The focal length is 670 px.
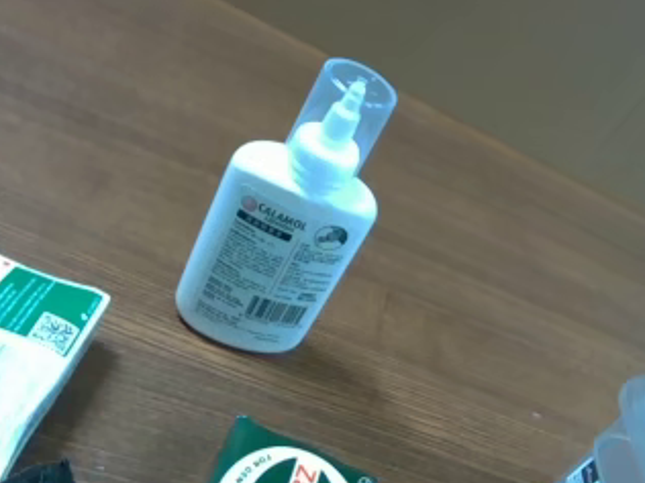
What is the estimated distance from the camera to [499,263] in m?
0.467

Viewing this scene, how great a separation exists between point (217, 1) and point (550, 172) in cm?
34.2

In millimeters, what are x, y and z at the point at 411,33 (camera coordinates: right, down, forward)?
(80, -183, 584)

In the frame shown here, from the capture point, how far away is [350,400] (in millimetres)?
319

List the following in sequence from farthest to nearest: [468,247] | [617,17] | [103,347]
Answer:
[617,17]
[468,247]
[103,347]

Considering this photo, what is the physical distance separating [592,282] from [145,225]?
0.343 metres

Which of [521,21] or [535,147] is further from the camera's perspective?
[535,147]

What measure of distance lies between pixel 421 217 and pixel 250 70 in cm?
17.5

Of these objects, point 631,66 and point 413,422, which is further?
point 631,66

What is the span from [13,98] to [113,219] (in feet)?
0.324

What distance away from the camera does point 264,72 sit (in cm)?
52.6

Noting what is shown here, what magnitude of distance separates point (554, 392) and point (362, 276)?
0.449 feet

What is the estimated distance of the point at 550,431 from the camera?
0.359m

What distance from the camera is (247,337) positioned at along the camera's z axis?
30.7cm

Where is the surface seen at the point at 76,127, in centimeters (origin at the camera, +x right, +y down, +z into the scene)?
(-13.4, -6.3, 38.6)

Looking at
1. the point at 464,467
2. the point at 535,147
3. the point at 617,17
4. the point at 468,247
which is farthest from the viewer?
the point at 535,147

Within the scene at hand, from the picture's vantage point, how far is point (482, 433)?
33.8 cm

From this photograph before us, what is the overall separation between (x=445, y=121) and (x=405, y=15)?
0.101 metres

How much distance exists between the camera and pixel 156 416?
0.272m

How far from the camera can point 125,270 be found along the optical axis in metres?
0.324

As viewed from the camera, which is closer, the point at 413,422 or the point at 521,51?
the point at 413,422

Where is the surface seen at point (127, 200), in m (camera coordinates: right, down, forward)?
(-0.099, -0.021, 0.359)

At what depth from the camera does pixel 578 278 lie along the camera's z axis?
0.502m
